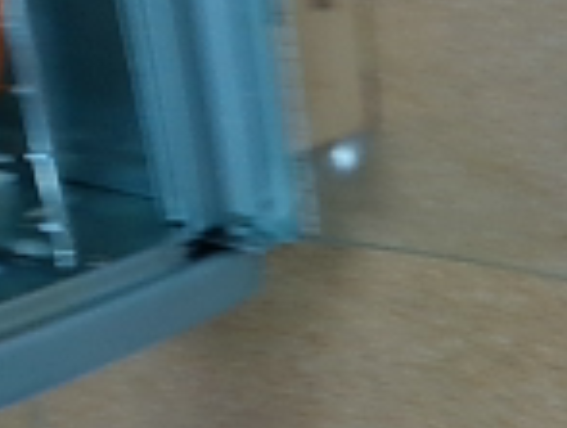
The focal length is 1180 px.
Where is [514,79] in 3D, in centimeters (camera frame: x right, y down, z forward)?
(7.2, -4.2, 36.5)

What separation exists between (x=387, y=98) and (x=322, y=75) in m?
0.027

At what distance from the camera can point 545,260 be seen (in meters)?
0.379

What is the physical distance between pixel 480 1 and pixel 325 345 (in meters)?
0.162

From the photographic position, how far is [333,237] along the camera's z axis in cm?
44.2

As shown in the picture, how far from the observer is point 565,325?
383 mm

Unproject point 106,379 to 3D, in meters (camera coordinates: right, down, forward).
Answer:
(-0.089, 0.083, 0.589)

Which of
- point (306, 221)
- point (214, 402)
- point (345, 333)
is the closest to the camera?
point (306, 221)

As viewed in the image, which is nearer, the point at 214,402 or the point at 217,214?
the point at 217,214

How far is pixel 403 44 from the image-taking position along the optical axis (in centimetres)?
39.1

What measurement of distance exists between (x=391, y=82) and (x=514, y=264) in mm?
74

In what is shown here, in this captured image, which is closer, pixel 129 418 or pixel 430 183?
pixel 430 183

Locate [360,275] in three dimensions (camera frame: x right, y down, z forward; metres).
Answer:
(0.029, 0.023, 0.441)

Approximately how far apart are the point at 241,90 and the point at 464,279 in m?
0.111

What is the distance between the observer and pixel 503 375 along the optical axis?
407 millimetres

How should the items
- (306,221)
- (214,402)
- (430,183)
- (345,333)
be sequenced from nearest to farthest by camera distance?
1. (306,221)
2. (430,183)
3. (345,333)
4. (214,402)

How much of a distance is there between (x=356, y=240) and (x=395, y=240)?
1.9 centimetres

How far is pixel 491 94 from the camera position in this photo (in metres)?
0.373

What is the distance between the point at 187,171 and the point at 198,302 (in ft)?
0.132

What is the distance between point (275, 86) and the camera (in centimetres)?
34.6

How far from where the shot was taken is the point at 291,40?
0.343 metres

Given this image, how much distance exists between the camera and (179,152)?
0.356 m
